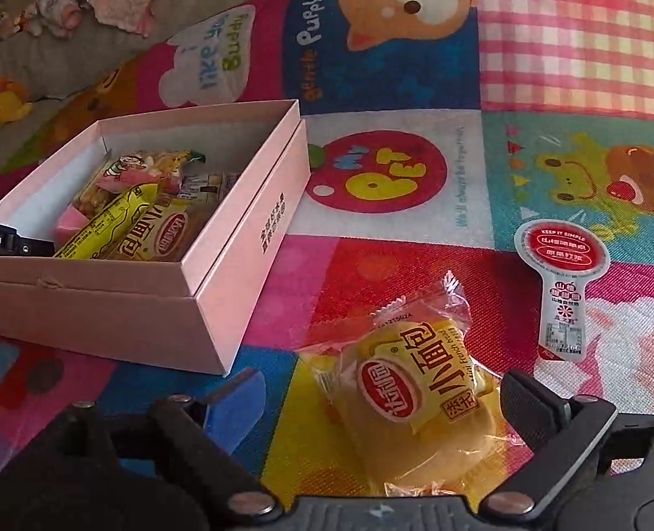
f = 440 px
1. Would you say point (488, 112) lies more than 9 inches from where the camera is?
Yes.
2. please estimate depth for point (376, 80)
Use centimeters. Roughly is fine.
41 centimeters.
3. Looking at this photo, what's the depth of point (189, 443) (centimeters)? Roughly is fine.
8 centimeters.
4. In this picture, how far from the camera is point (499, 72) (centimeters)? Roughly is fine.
37 centimeters.
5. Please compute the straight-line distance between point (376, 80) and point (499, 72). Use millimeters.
120 millimeters.
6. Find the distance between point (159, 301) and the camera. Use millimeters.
182 millimeters.
